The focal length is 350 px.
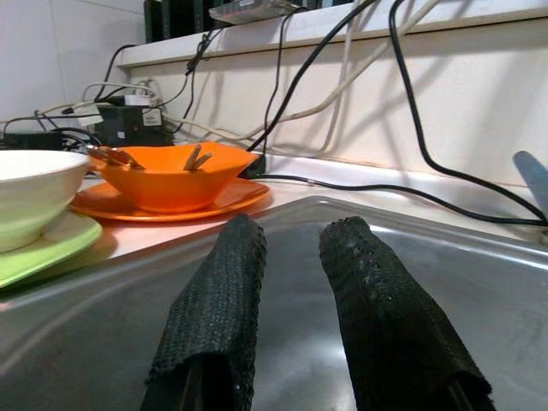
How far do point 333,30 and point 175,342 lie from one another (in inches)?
16.60

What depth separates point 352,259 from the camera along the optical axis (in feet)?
0.264

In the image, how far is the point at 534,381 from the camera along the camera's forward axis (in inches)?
10.27

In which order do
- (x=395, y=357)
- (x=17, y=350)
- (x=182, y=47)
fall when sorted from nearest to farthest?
(x=395, y=357)
(x=17, y=350)
(x=182, y=47)

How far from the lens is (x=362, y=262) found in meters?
0.077

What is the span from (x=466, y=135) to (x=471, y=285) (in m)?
0.191

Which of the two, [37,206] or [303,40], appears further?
[303,40]

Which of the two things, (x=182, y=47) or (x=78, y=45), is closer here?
(x=182, y=47)

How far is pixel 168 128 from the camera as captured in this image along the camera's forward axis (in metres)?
0.755

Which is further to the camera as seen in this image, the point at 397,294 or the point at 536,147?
the point at 536,147

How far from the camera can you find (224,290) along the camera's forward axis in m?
0.066

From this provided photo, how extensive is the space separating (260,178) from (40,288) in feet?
1.172

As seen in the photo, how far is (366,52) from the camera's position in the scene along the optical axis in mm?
443

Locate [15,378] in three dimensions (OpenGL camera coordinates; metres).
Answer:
(-0.146, -0.100, -0.197)

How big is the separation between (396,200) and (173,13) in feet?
2.112

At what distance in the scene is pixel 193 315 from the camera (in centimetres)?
6.2

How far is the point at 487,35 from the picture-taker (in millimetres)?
361

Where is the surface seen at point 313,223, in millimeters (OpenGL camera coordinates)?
(43, -23, -372)

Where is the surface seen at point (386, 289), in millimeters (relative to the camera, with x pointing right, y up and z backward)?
(23, -18, -70)

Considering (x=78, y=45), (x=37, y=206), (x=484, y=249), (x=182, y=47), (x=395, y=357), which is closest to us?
(x=395, y=357)

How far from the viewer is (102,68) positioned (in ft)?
2.735

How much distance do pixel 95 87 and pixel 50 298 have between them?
75.4 cm

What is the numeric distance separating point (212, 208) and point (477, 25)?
34.3 centimetres
